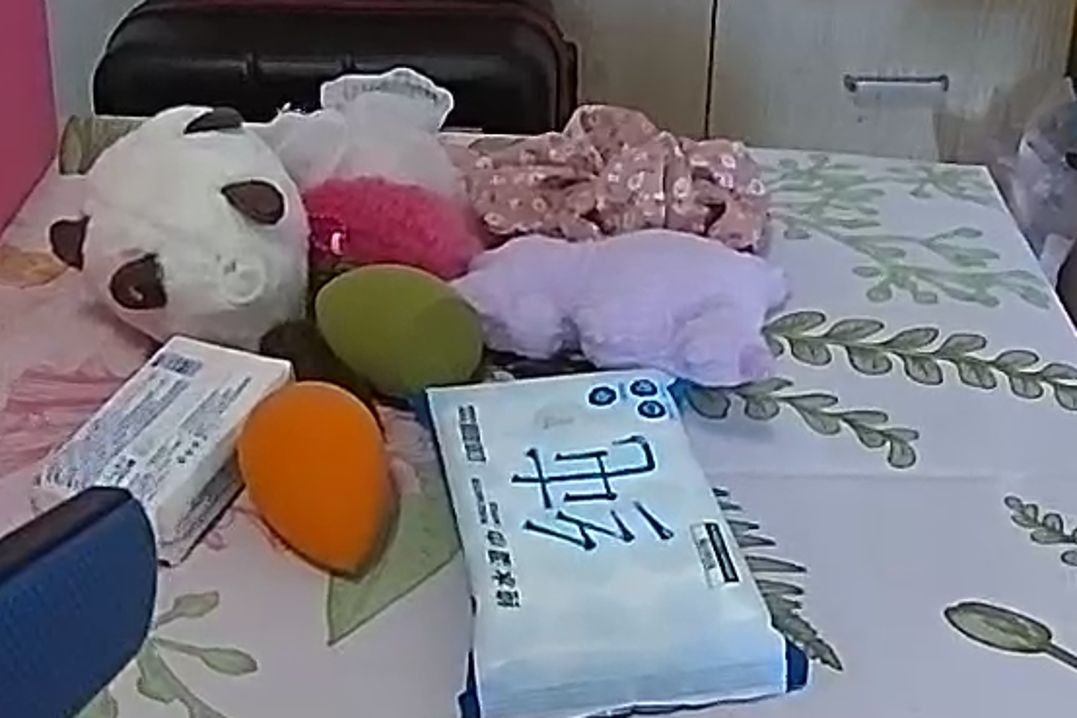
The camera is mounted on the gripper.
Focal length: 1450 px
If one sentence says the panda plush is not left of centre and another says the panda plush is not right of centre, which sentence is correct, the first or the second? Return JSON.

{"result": "the second"}

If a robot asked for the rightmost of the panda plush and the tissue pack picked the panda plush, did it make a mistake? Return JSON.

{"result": "yes"}

